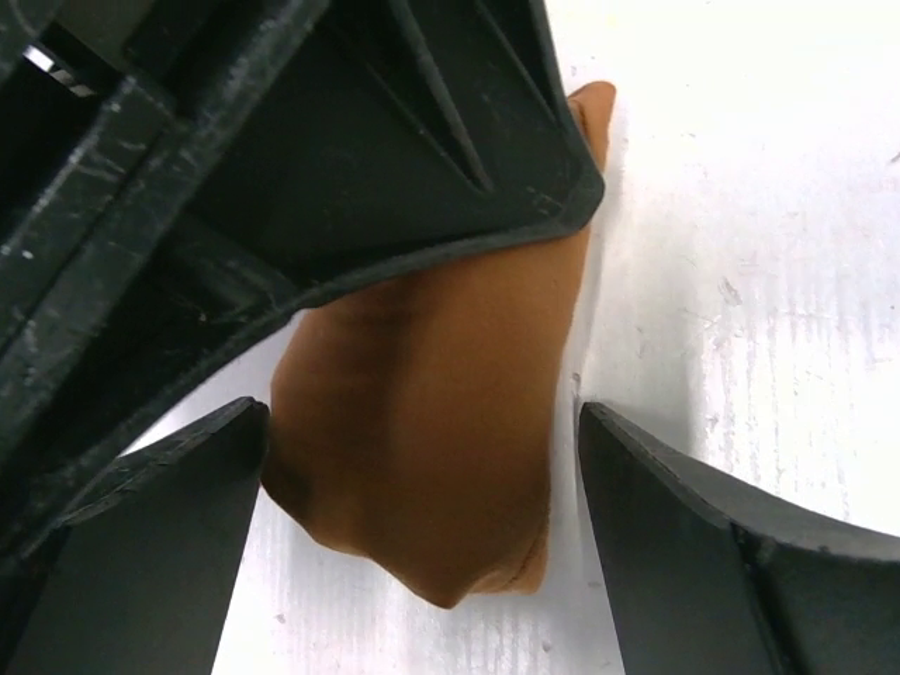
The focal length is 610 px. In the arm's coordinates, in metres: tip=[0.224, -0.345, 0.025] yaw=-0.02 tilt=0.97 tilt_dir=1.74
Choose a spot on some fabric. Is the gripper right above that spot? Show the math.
Fabric: at (412, 386)
Spot straight below the gripper: (420, 414)
Gap right in the picture ≈ 0.010 m
Gap up in the picture ≈ 0.007 m
Picture right, in the arm's axes = (cos(yaw), sin(yaw)) = (cos(-0.02), sin(-0.02)) = (1.000, -0.020)
Picture up, in the arm's axes = (-sin(yaw), cos(yaw)) = (0.020, 1.000)
Move = gap right · picture right + gap up · picture up = 0.010 · (1.000, -0.020) + 0.007 · (0.020, 1.000) = (0.010, 0.007) m
New position = tip + move = (0.224, -0.345) + (0.010, 0.007) = (0.234, -0.338) m
Length of the move = √(0.010² + 0.007²) = 0.012 m
Lined up (within 0.02 m)? 0.012 < 0.02, so yes
